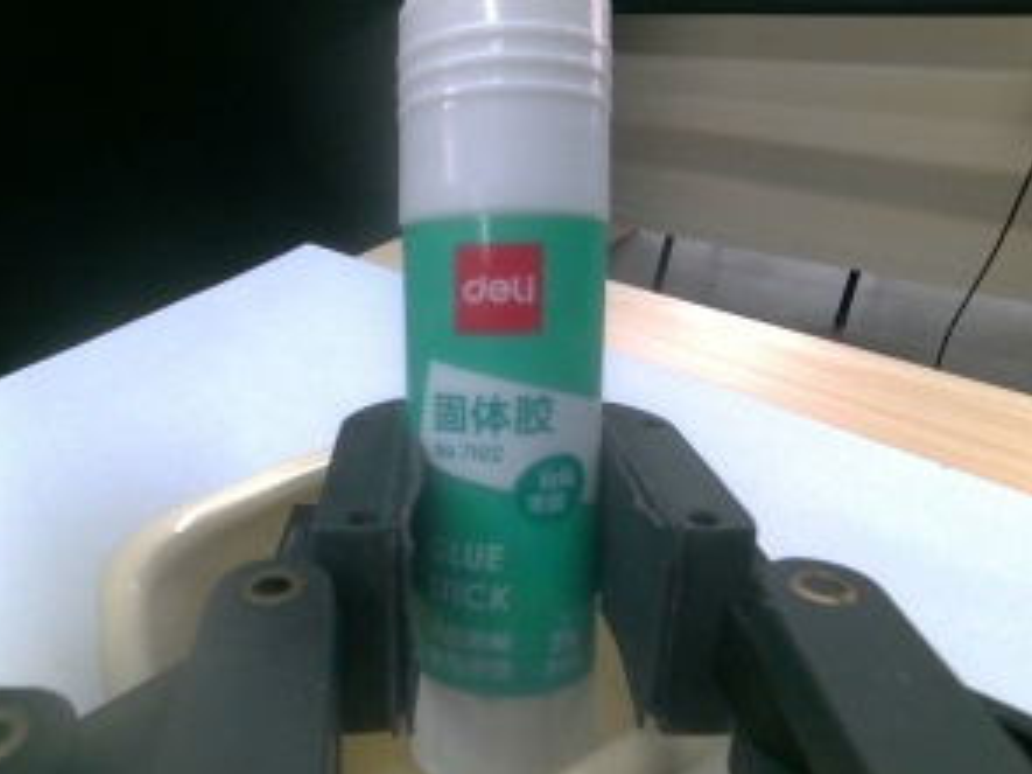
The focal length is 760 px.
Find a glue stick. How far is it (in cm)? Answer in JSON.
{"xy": [502, 61], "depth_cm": 8.1}
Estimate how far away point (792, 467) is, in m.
0.281
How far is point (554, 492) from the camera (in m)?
0.090
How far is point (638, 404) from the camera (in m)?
0.325
